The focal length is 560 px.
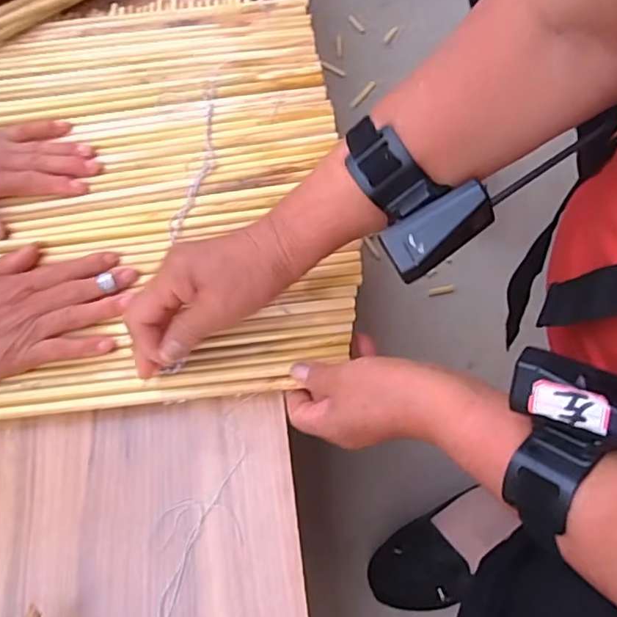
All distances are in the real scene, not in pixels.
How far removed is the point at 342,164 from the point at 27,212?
306 millimetres

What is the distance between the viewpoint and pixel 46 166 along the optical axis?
50.1cm

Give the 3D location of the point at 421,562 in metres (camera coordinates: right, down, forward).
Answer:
(0.120, 0.268, 0.586)

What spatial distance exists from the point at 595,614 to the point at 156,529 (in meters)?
0.280

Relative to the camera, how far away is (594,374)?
10.96 inches

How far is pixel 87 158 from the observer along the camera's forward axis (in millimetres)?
514

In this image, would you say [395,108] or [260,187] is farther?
[260,187]

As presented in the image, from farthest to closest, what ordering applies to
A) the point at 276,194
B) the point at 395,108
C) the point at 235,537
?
the point at 276,194 → the point at 235,537 → the point at 395,108

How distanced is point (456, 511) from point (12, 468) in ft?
1.358

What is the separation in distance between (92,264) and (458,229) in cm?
29.3

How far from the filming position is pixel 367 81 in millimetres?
940

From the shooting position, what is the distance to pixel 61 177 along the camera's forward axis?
503 millimetres

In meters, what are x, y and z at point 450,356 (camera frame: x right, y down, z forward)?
(0.187, 0.062, 0.721)

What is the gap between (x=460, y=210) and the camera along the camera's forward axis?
1.078 ft

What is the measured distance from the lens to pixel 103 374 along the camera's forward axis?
428mm

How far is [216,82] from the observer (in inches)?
21.62

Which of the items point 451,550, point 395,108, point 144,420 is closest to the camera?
point 395,108

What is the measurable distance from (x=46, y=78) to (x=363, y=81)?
0.540 meters

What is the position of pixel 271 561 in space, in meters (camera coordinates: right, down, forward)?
(-0.025, 0.174, 0.384)

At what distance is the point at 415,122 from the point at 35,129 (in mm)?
385

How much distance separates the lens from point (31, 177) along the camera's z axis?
49.6 cm

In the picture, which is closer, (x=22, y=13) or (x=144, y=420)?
(x=144, y=420)
